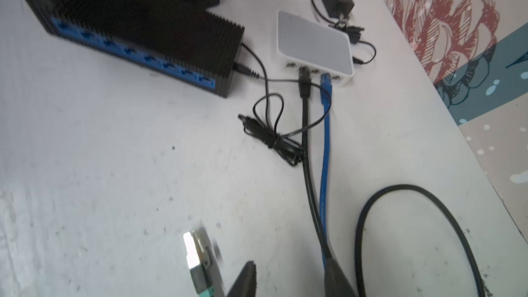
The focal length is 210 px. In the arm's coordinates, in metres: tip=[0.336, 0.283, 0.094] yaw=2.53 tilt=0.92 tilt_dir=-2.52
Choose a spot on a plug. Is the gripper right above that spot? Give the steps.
Plug: pixel (194, 251)
Spot straight below the gripper: (247, 256)
Offset right in the image ≈ -0.040 m
Offset up in the image ≈ 0.005 m
Image right, in the arm's axes = (cos(yaw), sin(yaw)) = (cos(2.53), sin(2.53)) = (-0.819, 0.574)
Image up, in the arm's axes = (-sin(yaw), cos(yaw)) = (-0.574, -0.819)
Move = offset right · image right + offset up · image up = -0.040 · (-0.819, 0.574) + 0.005 · (-0.574, -0.819) = (0.030, -0.027) m
Goal = tip + move = (0.336, 0.283) + (0.030, -0.027) = (0.366, 0.256) m
Distance to move = √(0.030² + (-0.027)²) = 0.040 m
Lined up (within 0.02 m)? 0.040 ≥ 0.02, so no
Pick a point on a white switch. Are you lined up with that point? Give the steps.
White switch: pixel (313, 45)
Spot straight below the gripper: (247, 256)
Offset right in the image ≈ 0.059 m
Offset up in the image ≈ 0.216 m
Image right, in the arm's axes = (cos(yaw), sin(yaw)) = (cos(2.53), sin(2.53)) = (-0.819, 0.574)
Image up, in the arm's axes = (-sin(yaw), cos(yaw)) = (-0.574, -0.819)
Move = offset right · image right + offset up · image up = 0.059 · (-0.819, 0.574) + 0.216 · (-0.574, -0.819) = (-0.172, -0.143) m
Goal = tip + move = (0.336, 0.283) + (-0.172, -0.143) = (0.164, 0.140) m
Distance to move = √((-0.172)² + (-0.143)²) = 0.224 m
Lined up (within 0.02 m)? 0.224 ≥ 0.02, so no
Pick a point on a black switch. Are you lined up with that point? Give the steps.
Black switch: pixel (142, 35)
Spot straight below the gripper: (247, 256)
Offset right in the image ≈ -0.102 m
Offset up in the image ≈ 0.156 m
Image right, in the arm's axes = (cos(yaw), sin(yaw)) = (cos(2.53), sin(2.53)) = (-0.819, 0.574)
Image up, in the arm's axes = (-sin(yaw), cos(yaw)) = (-0.574, -0.819)
Move = offset right · image right + offset up · image up = -0.102 · (-0.819, 0.574) + 0.156 · (-0.574, -0.819) = (-0.006, -0.186) m
Goal = tip + move = (0.336, 0.283) + (-0.006, -0.186) = (0.330, 0.097) m
Distance to move = √((-0.006)² + (-0.186)²) = 0.186 m
Lined up (within 0.02 m)? 0.186 ≥ 0.02, so no
